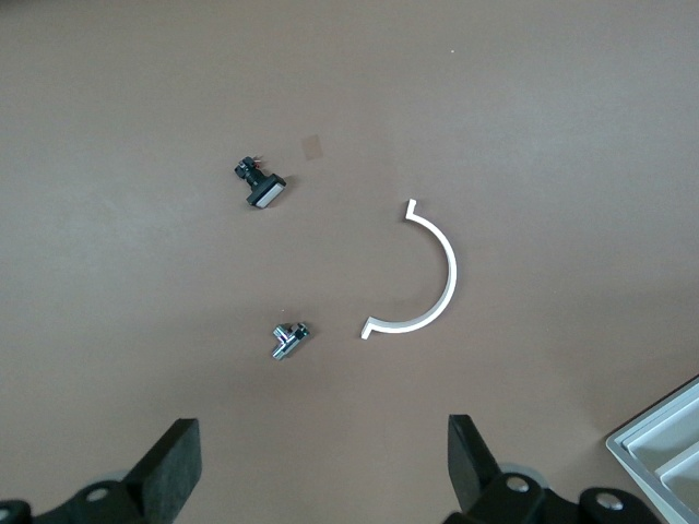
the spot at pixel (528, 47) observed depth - 0.525 m
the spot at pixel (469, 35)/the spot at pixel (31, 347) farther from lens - the spot at pixel (31, 347)
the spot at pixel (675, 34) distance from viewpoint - 0.510 m
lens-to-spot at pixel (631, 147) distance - 0.530 m
